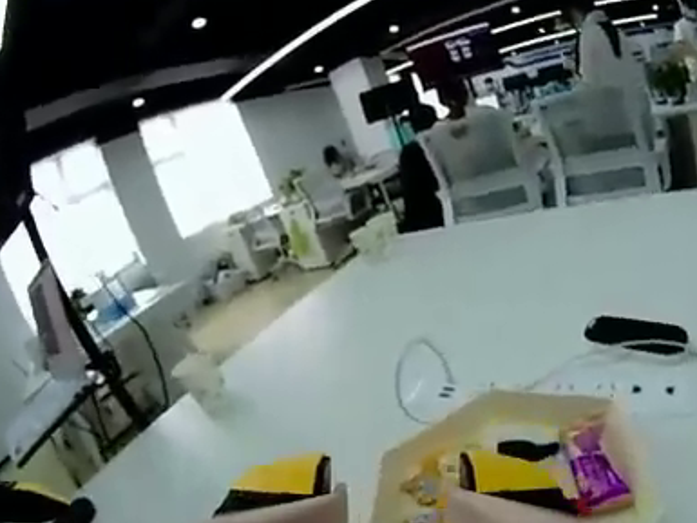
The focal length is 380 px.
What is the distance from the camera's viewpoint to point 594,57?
1353mm

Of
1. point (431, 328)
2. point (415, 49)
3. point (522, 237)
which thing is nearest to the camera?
point (431, 328)

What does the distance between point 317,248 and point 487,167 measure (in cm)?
242.8

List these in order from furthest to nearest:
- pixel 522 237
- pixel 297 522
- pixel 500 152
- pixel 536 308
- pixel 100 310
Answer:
pixel 100 310
pixel 500 152
pixel 522 237
pixel 536 308
pixel 297 522

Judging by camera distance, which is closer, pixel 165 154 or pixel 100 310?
pixel 100 310

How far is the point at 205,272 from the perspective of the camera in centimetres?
478.2

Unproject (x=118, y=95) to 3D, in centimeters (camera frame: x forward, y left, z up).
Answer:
(328.8, 250.8, 177.6)

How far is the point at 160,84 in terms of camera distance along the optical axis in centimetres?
365.5

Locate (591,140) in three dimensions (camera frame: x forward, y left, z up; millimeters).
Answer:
(1300, -986, 521)

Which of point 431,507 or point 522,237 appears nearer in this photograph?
point 431,507

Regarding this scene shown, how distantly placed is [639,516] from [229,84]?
229.32 inches

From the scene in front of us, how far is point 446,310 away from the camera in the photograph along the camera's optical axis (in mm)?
554

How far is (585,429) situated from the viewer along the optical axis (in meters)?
0.233

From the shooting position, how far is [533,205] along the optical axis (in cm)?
160.4

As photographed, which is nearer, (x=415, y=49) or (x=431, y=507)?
(x=431, y=507)

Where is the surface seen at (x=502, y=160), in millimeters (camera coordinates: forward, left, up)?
(1639, -705, 481)

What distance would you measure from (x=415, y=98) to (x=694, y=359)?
12.374 feet

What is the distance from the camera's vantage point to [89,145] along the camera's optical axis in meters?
3.768

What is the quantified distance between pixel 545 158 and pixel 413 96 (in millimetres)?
2296

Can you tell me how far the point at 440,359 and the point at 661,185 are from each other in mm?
1443

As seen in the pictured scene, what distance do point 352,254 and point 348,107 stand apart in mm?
3043

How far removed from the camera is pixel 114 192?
13.128 ft

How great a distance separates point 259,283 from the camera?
4516mm
